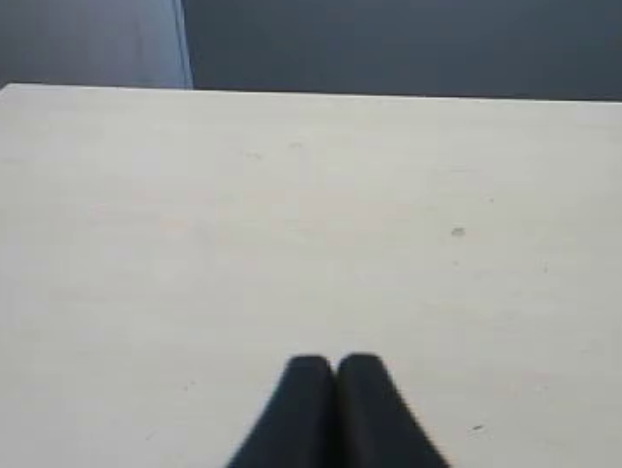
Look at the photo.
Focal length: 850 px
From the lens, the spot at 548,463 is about 37.3 cm away.
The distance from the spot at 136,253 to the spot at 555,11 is 72.7 cm.
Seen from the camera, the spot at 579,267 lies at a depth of 50.0 cm.
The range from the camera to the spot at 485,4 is 106.7 cm.
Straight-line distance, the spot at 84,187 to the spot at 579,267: 34.4 cm.
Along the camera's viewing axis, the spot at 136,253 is 53.8 cm out.
